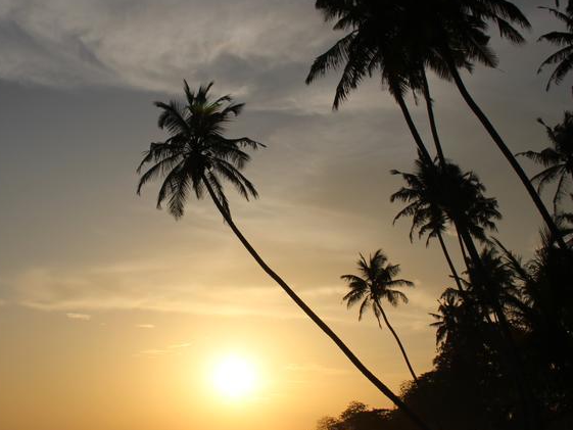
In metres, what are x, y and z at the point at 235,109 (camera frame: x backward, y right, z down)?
(-21.42, -1.78, -3.58)

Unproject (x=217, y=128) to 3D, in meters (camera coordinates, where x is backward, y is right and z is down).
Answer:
(-21.11, -2.37, -2.92)

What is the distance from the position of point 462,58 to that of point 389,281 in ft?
75.8

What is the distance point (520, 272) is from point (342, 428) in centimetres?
5733

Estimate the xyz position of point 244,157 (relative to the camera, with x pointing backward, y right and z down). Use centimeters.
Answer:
(-2148, -147, -195)

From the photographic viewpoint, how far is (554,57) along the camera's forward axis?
24398mm

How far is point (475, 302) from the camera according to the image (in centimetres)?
2255

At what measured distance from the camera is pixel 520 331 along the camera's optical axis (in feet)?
86.6

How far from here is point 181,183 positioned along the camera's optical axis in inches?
819

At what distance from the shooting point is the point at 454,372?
5917 centimetres

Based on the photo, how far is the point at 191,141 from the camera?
20824 millimetres

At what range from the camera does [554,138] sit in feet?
95.4

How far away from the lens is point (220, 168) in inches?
837

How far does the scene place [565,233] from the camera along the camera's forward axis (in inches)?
1023
